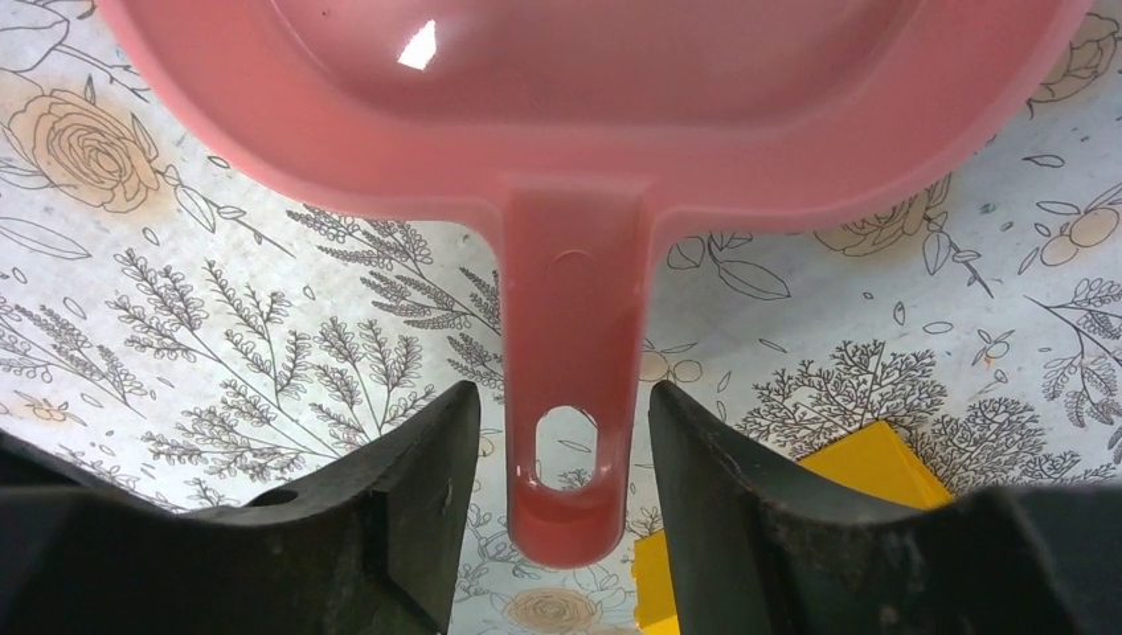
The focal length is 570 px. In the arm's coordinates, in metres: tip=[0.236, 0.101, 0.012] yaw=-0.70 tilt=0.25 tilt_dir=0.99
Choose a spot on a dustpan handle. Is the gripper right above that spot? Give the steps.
Dustpan handle: pixel (569, 384)
Going straight down, the gripper lands at: (564, 367)
Offset right in the image ~ 0.003 m
Offset up in the image ~ 0.022 m, ignoring height (the point only appears below the landing spot because of the viewpoint)
Image right, in the arm's axes = (cos(yaw), sin(yaw)) = (cos(-0.70), sin(-0.70)) = (0.765, -0.644)
Image up, in the arm's axes = (-sin(yaw), cos(yaw)) = (0.644, 0.765)
Move = offset right * image right + offset up * image up = 0.003 * (0.765, -0.644) + 0.022 * (0.644, 0.765) = (0.016, 0.015) m
New position = tip + move = (0.236, 0.101) + (0.016, 0.015) = (0.252, 0.116) m
Length of the move = sqrt(0.016**2 + 0.015**2) = 0.022 m
Lined up (within 0.02 m)? 0.022 >= 0.02, so no
